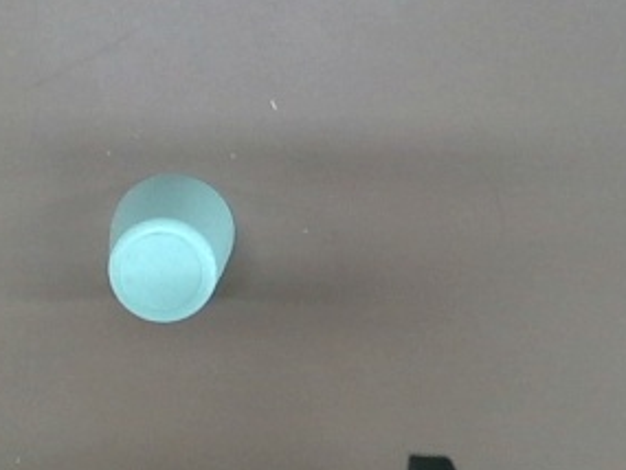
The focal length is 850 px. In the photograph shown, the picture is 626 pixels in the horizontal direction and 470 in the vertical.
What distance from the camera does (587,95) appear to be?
526 mm

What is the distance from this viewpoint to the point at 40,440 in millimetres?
546

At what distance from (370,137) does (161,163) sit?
0.127 meters

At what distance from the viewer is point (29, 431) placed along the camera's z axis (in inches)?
21.42

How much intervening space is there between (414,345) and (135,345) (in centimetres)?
17.6

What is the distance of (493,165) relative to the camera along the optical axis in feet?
1.741

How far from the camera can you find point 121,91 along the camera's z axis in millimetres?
496

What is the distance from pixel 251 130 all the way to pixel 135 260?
0.119 meters

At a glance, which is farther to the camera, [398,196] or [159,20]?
[398,196]

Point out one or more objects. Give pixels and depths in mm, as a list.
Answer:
- mint cup [168, 251]: 438 mm

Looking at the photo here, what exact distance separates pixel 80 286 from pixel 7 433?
0.111 m

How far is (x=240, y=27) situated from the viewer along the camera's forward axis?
494mm

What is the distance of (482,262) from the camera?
0.546 meters

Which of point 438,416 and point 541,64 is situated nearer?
point 541,64

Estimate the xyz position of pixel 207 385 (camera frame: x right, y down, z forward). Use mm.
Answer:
(-68, 96, 549)

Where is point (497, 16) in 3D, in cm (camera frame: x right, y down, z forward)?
(10.8, -13.0, 50.8)

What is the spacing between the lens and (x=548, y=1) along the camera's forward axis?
20.03 inches
